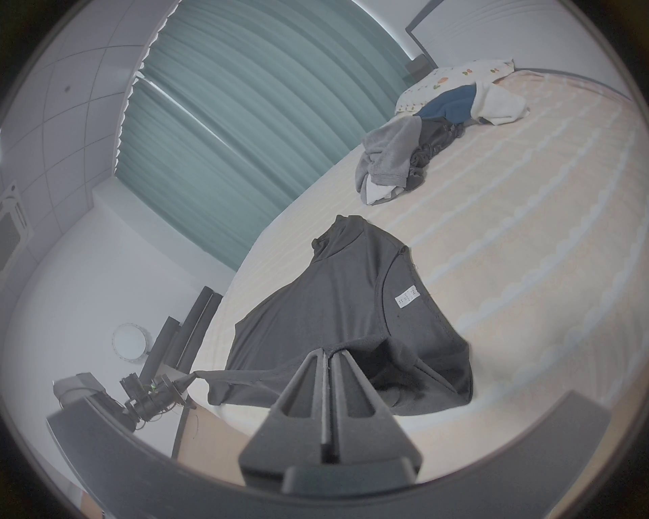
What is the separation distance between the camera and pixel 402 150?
328 millimetres

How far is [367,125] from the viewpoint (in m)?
1.23

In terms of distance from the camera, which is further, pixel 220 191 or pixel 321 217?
pixel 220 191

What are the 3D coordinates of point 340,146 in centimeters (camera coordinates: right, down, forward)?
(15.0, -99.0, 137.6)

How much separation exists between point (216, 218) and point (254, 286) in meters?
1.76

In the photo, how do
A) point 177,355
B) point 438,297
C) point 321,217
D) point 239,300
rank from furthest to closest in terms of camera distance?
point 177,355 > point 239,300 > point 321,217 > point 438,297

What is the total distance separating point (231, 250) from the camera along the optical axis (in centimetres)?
236.6

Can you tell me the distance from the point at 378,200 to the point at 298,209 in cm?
78.2

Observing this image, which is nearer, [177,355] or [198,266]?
[177,355]

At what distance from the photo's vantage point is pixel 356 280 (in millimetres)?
302

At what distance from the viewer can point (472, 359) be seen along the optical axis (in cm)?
12.0

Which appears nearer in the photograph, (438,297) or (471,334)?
(471,334)

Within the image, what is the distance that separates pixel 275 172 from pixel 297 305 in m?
1.59

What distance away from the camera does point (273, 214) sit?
1.92 m

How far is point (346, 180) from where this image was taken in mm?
736

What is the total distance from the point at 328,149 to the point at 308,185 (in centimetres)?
40.2

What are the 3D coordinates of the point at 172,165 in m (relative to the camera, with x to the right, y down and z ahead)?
(-1.742, -1.083, 1.465)

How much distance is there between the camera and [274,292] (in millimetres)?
545

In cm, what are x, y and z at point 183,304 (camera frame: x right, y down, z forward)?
(-187.3, 60.8, 190.2)

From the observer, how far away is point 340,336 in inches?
9.84

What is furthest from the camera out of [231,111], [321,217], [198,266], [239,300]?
[198,266]

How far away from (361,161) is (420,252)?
1.140ft

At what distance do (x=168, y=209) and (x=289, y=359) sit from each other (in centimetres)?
274.3
